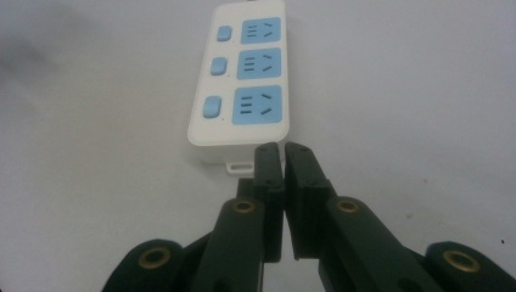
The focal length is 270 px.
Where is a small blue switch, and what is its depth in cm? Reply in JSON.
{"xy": [224, 29], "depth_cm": 23.6}
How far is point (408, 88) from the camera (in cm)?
21.6
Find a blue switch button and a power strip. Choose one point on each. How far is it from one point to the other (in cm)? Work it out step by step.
Blue switch button: at (213, 100), depth ≈ 19.5 cm
Power strip: at (239, 118), depth ≈ 18.4 cm
Gap in the image plane ≈ 2.4 cm
Depth gap = 19.5 − 18.4 = 1.1 cm
Straight-line distance = √(gap in the image plane² + depth gap²) = √(2.4² + 1.1²) = 2.6 cm
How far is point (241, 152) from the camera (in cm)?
18.1
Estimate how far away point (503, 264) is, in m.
0.15
